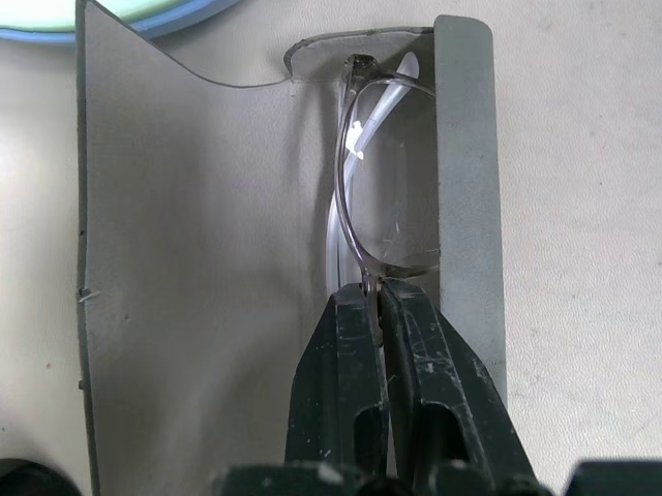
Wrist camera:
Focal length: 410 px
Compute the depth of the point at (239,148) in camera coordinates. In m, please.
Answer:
Estimated at 0.13 m.
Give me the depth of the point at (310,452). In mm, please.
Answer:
57 mm.
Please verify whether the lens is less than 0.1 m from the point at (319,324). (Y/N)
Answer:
Y.
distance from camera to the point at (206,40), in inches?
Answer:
Its depth is about 5 in.
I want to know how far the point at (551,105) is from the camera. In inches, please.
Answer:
5 in from the camera.
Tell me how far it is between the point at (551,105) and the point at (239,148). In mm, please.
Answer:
Roughly 101 mm.
